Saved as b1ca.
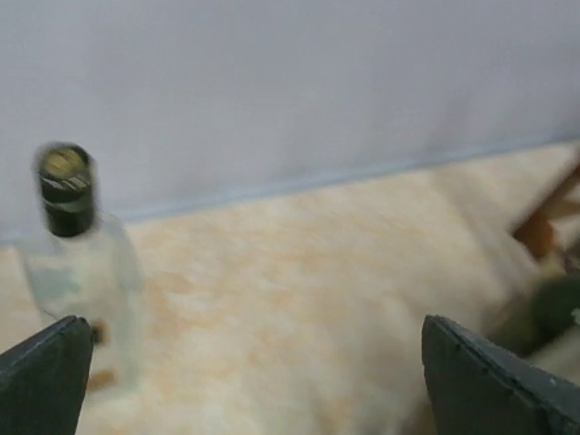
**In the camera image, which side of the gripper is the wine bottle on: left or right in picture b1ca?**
Left.

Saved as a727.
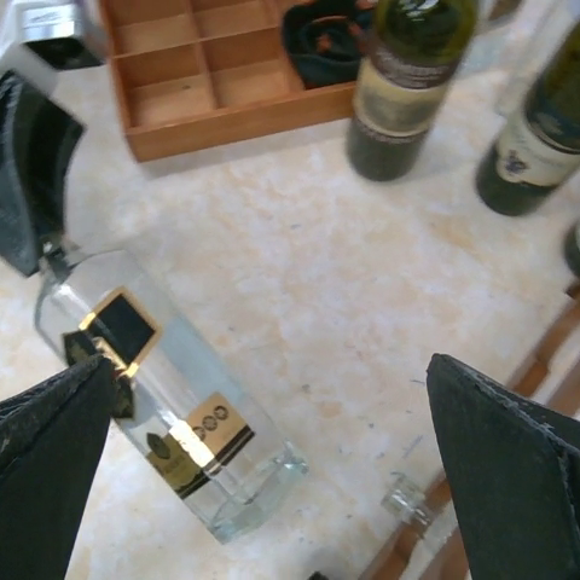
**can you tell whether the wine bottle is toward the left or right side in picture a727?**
Right.

